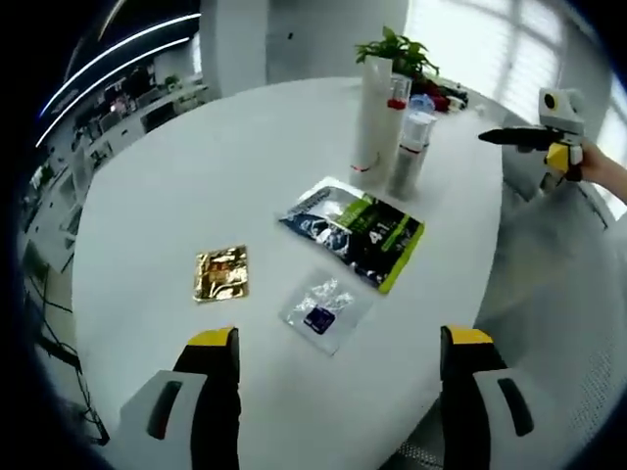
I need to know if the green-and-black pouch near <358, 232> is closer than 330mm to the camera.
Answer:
Yes.
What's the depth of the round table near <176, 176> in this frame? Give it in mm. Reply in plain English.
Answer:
That's 306mm.
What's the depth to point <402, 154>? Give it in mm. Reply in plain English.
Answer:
The camera is 234mm from point <402, 154>.
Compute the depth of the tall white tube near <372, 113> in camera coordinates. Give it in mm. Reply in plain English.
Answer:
About 206mm from the camera.
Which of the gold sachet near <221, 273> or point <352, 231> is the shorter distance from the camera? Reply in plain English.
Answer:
Closer: the gold sachet near <221, 273>
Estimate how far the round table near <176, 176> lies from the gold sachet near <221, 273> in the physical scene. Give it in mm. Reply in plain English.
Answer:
About 270mm.
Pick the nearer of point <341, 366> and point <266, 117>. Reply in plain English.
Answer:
Point <341, 366> is closest.
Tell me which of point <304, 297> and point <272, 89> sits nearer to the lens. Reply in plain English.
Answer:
Point <304, 297> is closer to the camera.
